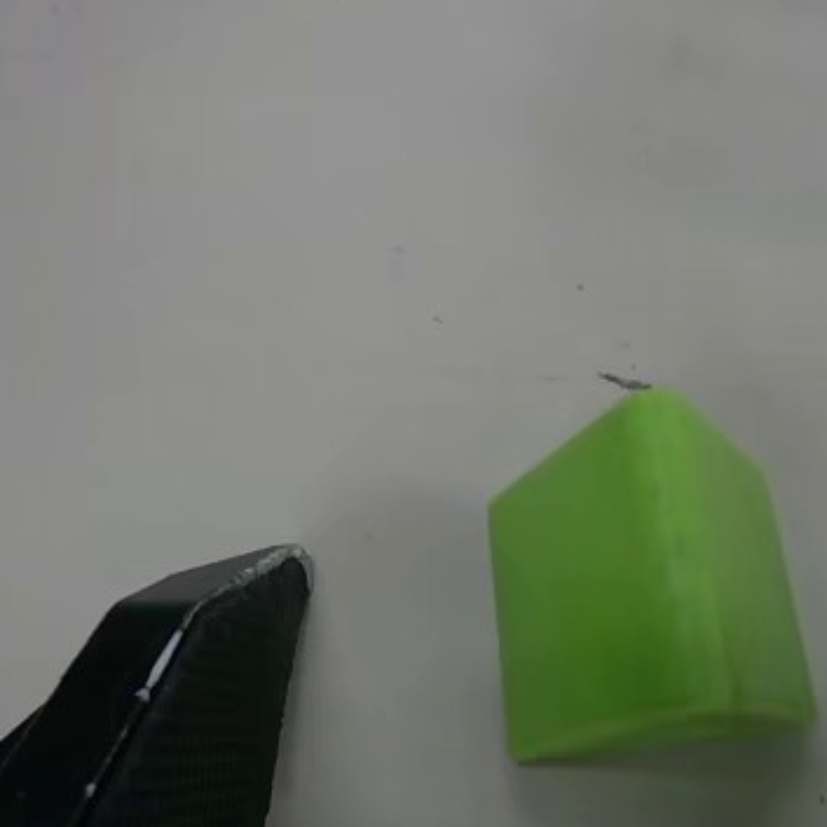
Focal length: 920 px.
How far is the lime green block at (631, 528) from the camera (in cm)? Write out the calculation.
True size ≈ 3.0 cm
Edges: (613, 406), (664, 747)
Size in pixels = √((664 - 613)² + (747 - 406)²) = 345 px
Depth = focal length × true size / size in pixels = 920 × 3.0 / 345 = 8.0 cm
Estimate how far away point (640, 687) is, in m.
0.074
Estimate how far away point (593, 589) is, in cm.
7.9
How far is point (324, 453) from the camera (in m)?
0.107
